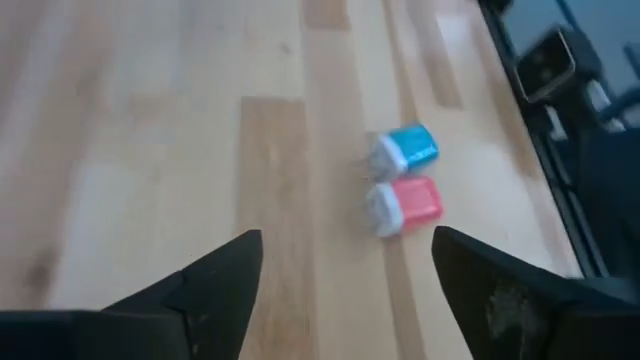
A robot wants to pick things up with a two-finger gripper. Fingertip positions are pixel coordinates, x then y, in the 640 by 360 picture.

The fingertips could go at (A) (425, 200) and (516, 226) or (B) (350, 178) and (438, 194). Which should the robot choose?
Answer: B

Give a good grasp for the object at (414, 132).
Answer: [[362, 144], [435, 233]]

